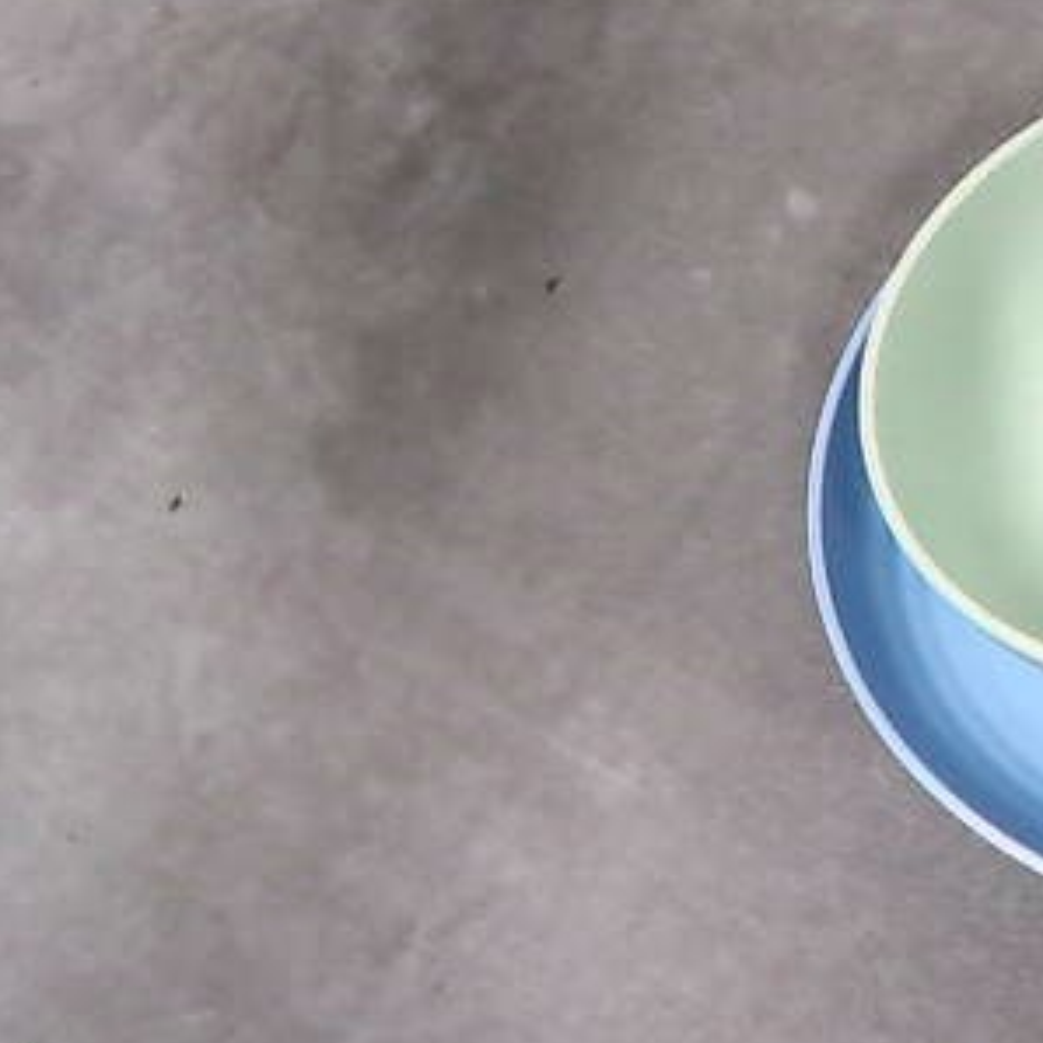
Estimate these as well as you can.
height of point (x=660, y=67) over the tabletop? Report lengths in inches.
0.0
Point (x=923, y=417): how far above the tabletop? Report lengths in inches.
1.6
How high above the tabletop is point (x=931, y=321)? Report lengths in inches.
1.7
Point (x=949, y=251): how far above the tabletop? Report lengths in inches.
1.8
